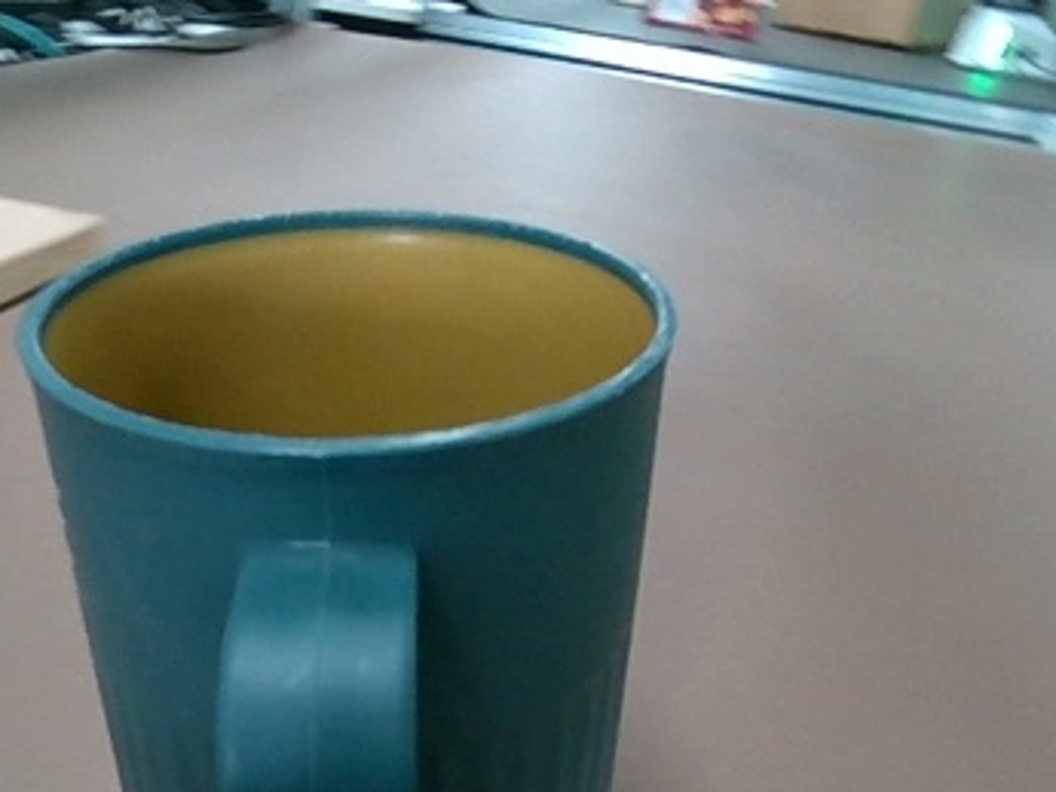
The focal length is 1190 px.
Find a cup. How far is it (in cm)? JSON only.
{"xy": [399, 790], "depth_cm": 10.8}
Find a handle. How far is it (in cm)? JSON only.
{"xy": [316, 662], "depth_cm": 10.9}
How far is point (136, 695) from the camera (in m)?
0.14
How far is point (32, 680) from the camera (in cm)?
22.8
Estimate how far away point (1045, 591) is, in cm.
32.0
